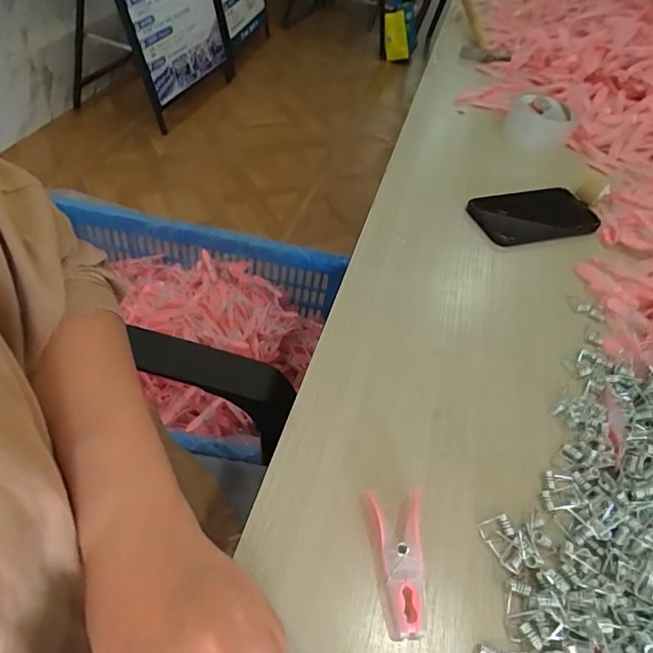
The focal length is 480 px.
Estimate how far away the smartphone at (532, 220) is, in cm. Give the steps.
Edge pixels: (477, 224), (591, 209)
True size across the line of sight ≈ 13.4 cm
Size in pixels = √((591 − 477)² + (224 − 209)²) = 115 px
Distance from the camera = focal length × true size ÷ size in pixels = 480 × 13.4 ÷ 115 = 55.9 cm
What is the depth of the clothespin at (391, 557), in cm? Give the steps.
Edge pixels: (410, 497), (418, 638)
True size across the line of sight ≈ 8.3 cm
Size in pixels = √((418 − 410)² + (638 − 497)²) = 141 px
Distance from the camera = focal length × true size ÷ size in pixels = 480 × 8.3 ÷ 141 = 28.3 cm
